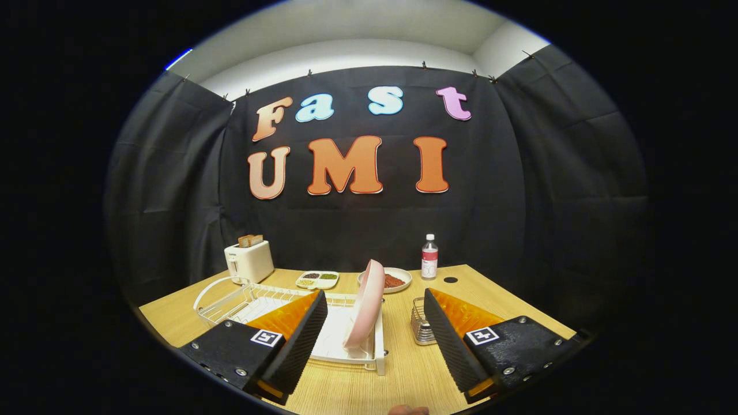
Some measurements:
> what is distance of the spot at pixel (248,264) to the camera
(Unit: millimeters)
540
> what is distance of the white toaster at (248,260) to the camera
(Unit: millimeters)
543
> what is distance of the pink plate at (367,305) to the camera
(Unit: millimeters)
221
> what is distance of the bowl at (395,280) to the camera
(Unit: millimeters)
629
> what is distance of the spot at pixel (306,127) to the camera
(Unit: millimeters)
826
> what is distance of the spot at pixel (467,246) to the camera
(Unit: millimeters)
794
